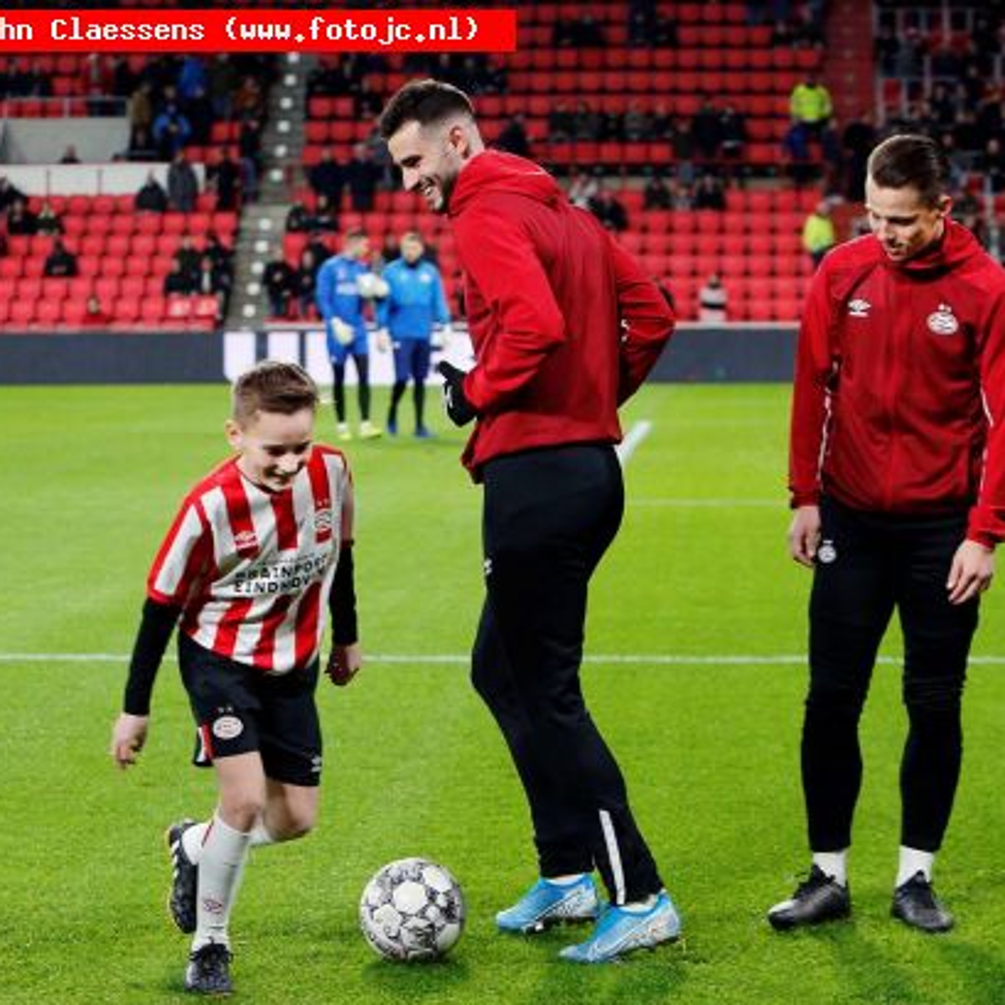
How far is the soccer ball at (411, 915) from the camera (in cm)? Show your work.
Endpoints: (358, 909), (466, 909)
Physical size ≈ 25.6 cm
Size in the image = 466 - 358 = 108 px
Focal length ≈ 2280 px
Distance from the camera = focal length × physical size / size in the image = 2280 × 25.6 / 108 = 540.4 cm
